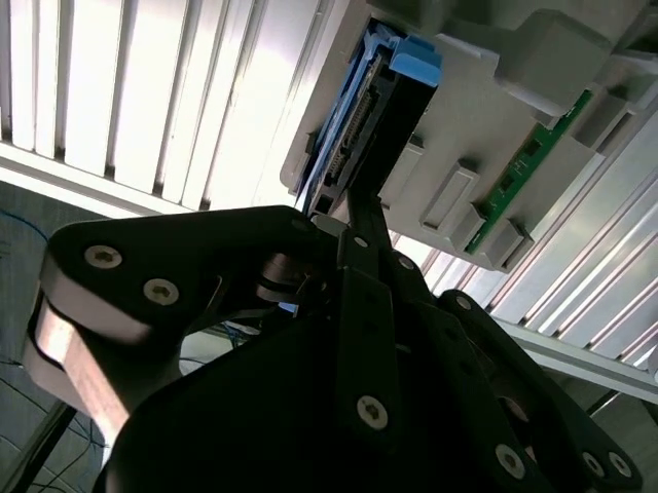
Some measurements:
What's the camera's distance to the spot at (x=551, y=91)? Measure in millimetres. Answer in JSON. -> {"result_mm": 145}
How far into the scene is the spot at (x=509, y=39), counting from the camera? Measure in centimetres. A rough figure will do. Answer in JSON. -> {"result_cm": 15}
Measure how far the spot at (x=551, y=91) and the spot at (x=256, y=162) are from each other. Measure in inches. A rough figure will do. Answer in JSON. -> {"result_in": 9}
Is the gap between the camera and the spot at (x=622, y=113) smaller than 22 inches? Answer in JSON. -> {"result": true}
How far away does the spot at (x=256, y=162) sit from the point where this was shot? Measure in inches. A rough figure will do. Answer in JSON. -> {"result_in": 13}
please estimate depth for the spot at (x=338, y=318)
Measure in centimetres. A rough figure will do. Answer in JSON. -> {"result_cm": 9}
